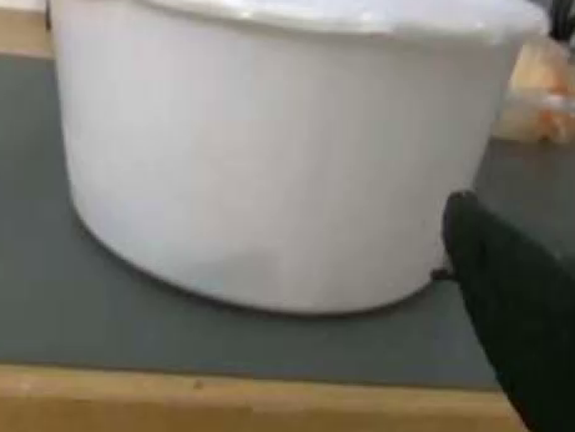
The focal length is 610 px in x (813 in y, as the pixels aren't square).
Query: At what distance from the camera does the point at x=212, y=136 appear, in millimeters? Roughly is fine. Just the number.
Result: 213
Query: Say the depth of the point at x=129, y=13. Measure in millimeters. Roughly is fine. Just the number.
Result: 203
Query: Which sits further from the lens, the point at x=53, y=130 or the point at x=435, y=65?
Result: point at x=53, y=130
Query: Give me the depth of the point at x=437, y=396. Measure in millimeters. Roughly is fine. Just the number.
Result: 229
